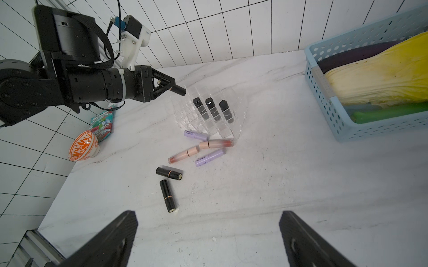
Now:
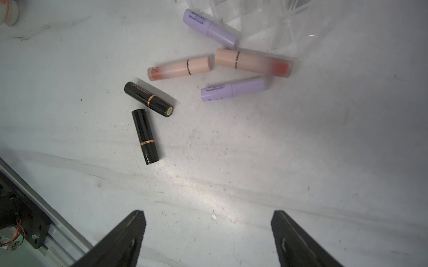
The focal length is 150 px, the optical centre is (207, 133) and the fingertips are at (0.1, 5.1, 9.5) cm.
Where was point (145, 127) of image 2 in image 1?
[167, 189]
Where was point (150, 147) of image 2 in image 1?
[170, 200]
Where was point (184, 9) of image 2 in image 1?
[184, 130]
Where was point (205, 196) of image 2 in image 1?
[206, 224]
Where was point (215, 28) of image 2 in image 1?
[197, 134]
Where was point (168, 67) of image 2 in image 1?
[178, 155]
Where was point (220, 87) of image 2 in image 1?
[203, 157]
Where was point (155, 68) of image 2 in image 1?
[172, 157]
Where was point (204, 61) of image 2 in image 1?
[194, 148]
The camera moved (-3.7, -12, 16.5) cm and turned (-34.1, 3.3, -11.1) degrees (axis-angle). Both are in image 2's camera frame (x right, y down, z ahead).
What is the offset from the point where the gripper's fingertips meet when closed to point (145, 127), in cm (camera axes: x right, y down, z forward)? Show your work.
In image 1: (167, 189)
Lens distortion: small, but non-square pixels can throw off triangulation
Depth ≈ 22.3 cm
Right of the camera = (x - centre x) * depth / focal length = (145 - 207) * 22.3 / 150 = -9.2 cm
Down from the camera = (y - centre y) * depth / focal length = (127 - 133) * 22.3 / 150 = -0.9 cm
From the fingertips = (right, down, depth) - fingertips = (-9.2, -0.9, 22.3) - (0.1, 5.1, 9.5) = (-9.3, -6.0, 12.8) cm
Would the fingertips close on that exact spot? no
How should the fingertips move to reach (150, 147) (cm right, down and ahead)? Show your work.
In image 1: (170, 200)
Lens distortion: small, but non-square pixels can throw off triangulation
Depth ≈ 22.0 cm
Right of the camera = (x - centre x) * depth / focal length = (150 - 207) * 22.0 / 150 = -8.4 cm
Down from the camera = (y - centre y) * depth / focal length = (147 - 133) * 22.0 / 150 = 2.1 cm
From the fingertips = (right, down, depth) - fingertips = (-8.4, 2.1, 22.0) - (0.1, 5.1, 9.5) = (-8.5, -3.0, 12.5) cm
Would the fingertips close on that exact spot? no
